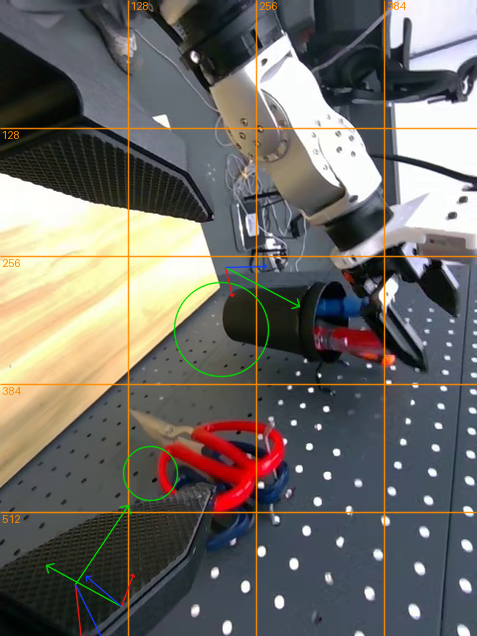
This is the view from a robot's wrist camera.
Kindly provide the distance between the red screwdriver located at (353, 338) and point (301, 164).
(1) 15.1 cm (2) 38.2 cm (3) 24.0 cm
(1)
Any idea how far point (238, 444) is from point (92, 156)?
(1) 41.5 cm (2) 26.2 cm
(2)
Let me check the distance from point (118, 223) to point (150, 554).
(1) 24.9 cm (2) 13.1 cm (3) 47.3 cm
(3)
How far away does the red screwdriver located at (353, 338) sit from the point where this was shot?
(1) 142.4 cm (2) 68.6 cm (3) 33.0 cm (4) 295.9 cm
(3)
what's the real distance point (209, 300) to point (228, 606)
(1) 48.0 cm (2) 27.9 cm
(1)
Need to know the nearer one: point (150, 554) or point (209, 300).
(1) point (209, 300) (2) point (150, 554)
(2)
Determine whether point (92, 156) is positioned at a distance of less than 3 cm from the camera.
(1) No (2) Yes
(1)
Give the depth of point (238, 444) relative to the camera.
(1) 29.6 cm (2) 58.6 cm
(1)
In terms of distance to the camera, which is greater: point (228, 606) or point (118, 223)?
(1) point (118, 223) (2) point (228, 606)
(1)
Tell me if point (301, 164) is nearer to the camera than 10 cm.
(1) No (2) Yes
(1)
